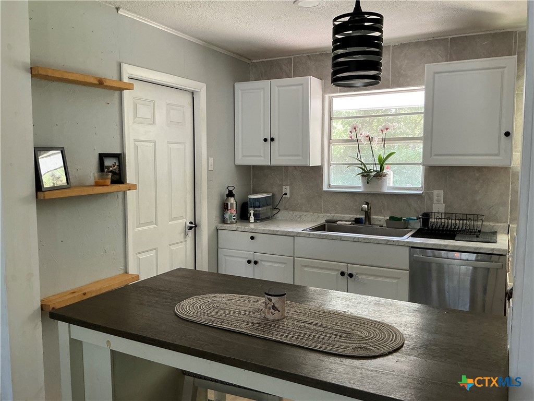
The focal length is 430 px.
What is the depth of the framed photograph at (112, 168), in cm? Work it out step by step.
Opposite edges: (111, 153), (111, 183)
Actual span ~ 19.3 cm
Apparent span = 183 - 153 = 30 px
Depth = focal length * actual span / apparent span = 430 * 19.3 / 30 = 276.6 cm
